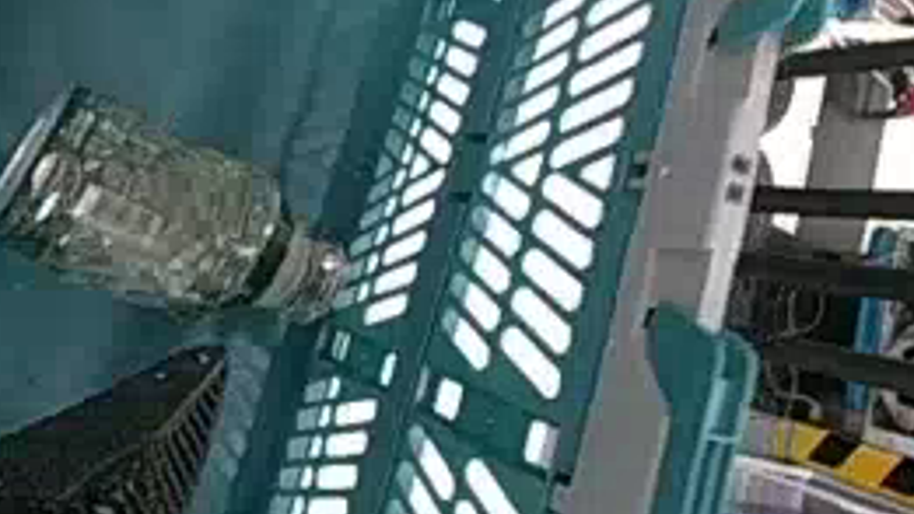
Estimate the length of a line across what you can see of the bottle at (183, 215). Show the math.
Real span ≈ 5.9 cm
Edge pixels: (146, 296), (214, 150)
Span in the image = √((214 − 146)² + (296 − 150)²) = 161 px
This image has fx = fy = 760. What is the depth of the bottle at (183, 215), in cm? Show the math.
Depth = focal length × real span ÷ span in the image = 760 × 5.9 ÷ 161 = 27.9 cm
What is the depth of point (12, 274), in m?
0.298
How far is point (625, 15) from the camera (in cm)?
26.2
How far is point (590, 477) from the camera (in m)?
0.202
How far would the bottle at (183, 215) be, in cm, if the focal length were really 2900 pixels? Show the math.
Depth = focal length × real span ÷ span in the image = 2900 × 5.9 ÷ 161 = 106.3 cm
